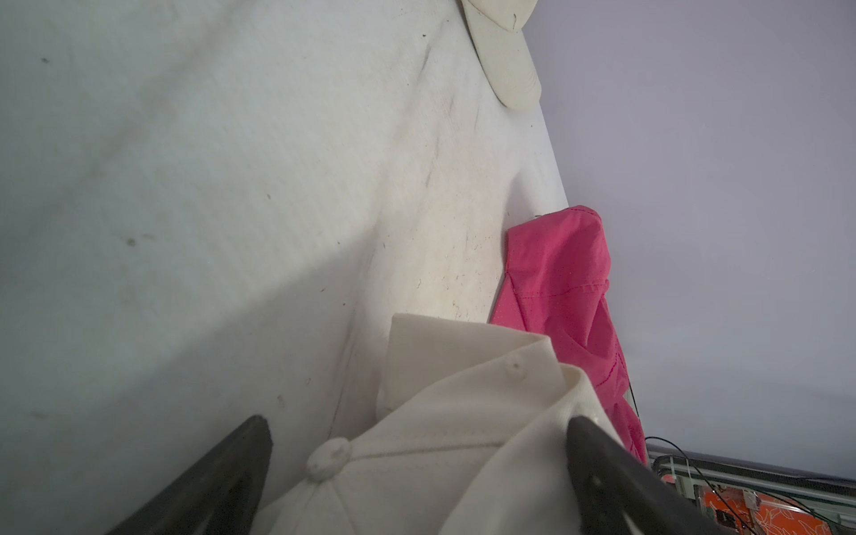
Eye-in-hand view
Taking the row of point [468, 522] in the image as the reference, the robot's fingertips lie above it.
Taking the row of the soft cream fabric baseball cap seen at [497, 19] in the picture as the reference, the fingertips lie below it.
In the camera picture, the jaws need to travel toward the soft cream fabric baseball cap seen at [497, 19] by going up.
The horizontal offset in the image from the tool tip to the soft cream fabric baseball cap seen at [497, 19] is 0.076 m to the right.
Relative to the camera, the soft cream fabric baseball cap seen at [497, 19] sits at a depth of 0.297 m.
